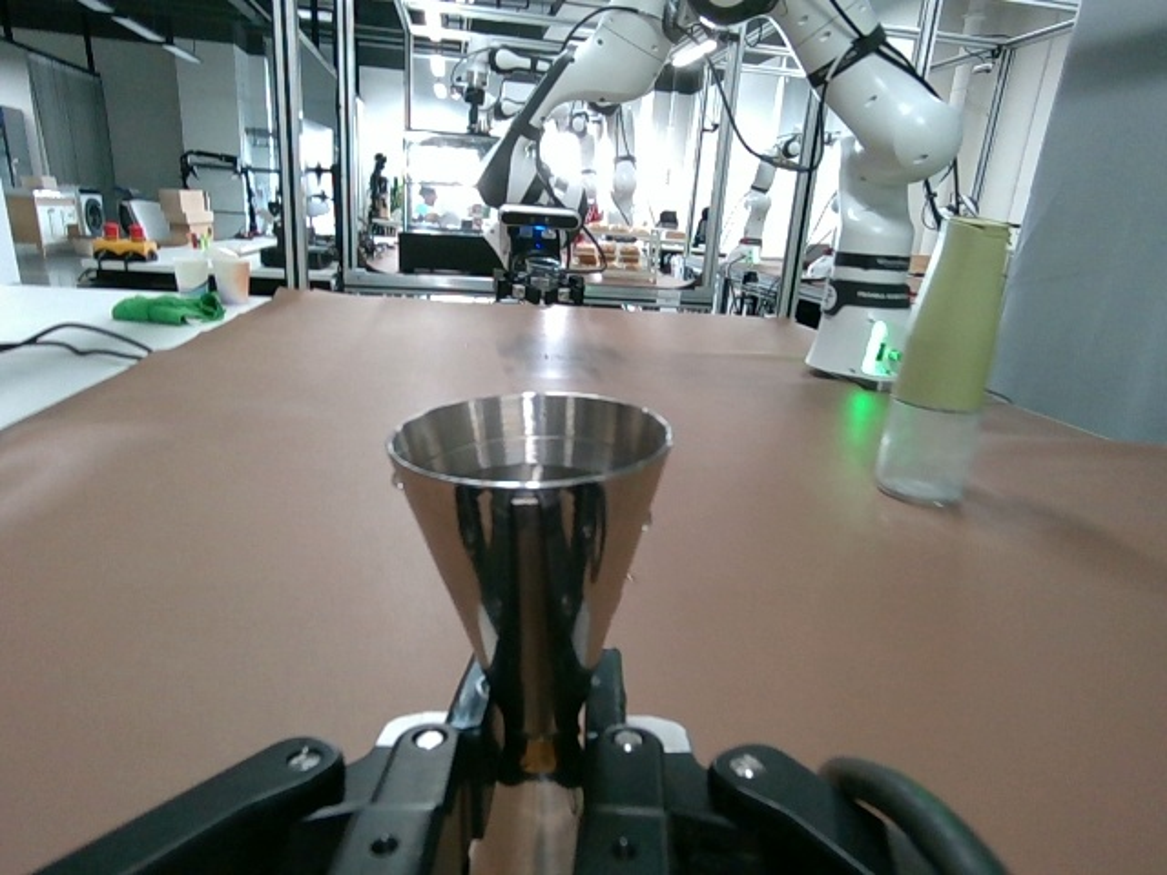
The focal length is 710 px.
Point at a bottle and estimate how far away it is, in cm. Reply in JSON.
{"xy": [938, 396], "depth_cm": 57.6}
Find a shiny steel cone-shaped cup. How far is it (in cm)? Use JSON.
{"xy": [529, 487], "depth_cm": 10.1}
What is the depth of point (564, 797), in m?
0.129
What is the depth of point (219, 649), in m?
0.344
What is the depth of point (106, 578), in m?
0.397
